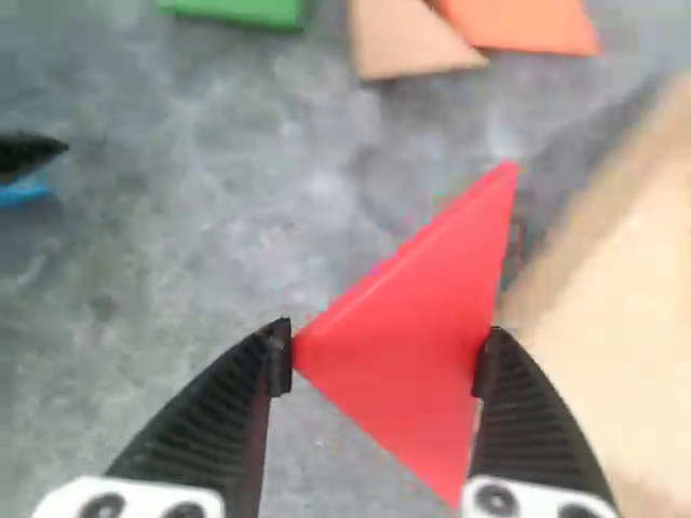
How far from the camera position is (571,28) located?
124 mm

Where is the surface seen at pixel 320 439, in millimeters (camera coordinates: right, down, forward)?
(-12, 60, 162)

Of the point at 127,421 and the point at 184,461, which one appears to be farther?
the point at 127,421

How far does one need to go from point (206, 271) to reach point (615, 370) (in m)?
0.133

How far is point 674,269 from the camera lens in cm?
14.9

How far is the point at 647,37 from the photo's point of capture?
5.30 inches

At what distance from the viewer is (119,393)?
0.509 feet

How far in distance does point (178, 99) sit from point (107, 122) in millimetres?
21

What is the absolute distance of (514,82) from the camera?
0.136 metres

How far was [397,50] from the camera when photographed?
0.125m

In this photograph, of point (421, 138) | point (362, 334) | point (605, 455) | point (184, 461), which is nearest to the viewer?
point (184, 461)

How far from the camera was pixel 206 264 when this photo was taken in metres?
0.146

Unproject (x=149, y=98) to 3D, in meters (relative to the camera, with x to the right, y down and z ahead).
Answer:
(-0.057, -0.044, 0.134)

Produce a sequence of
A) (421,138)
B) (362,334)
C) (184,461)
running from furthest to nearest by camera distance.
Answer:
(421,138) > (362,334) > (184,461)

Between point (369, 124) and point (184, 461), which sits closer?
point (184, 461)

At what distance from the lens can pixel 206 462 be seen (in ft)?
0.264

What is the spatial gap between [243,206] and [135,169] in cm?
3.1

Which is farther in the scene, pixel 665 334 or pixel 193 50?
pixel 665 334

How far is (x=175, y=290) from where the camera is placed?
0.148 meters

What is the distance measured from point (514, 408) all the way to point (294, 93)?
0.098 m

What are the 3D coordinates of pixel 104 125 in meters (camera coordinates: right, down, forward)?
(-0.070, -0.037, 0.136)

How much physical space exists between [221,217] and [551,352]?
11.1cm

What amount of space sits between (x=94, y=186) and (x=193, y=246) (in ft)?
0.105
